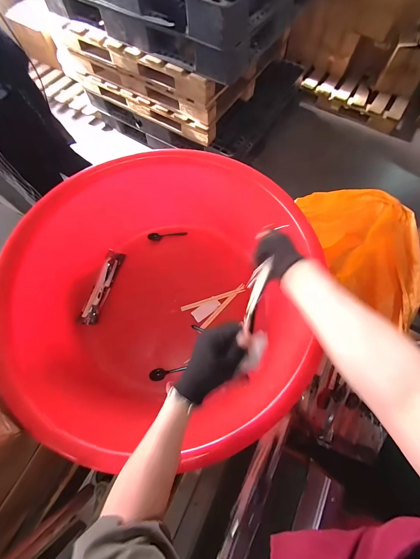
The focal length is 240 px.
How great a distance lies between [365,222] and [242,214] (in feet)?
1.187

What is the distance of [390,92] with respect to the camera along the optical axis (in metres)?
1.882

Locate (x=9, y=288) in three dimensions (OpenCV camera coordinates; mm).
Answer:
(-412, 18, 488)

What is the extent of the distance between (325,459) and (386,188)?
7.625 ft

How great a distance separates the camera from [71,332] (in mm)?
597

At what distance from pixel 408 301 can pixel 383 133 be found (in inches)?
81.55

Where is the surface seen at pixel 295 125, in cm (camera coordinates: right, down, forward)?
(80.9, -146.4, 224.5)

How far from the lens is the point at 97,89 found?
1709 millimetres

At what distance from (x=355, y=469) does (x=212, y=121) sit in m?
1.697

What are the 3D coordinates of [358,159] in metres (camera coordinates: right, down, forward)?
(1.291, -1.046, 2.060)

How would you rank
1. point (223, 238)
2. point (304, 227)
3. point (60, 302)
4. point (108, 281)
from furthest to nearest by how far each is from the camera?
point (223, 238) > point (108, 281) > point (60, 302) > point (304, 227)

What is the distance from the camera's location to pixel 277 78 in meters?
1.673

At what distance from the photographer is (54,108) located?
208.6 centimetres

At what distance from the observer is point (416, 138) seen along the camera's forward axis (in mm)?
2026

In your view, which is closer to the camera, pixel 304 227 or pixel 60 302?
pixel 304 227

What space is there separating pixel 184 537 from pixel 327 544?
1.223ft

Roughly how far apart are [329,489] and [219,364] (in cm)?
41.4

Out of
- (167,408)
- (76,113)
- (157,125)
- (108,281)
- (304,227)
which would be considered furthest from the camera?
(76,113)

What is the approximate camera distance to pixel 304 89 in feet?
6.762

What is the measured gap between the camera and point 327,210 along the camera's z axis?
62.9 cm

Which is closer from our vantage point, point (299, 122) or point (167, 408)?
point (167, 408)

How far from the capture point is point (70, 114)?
2090mm

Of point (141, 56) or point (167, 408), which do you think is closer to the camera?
point (167, 408)
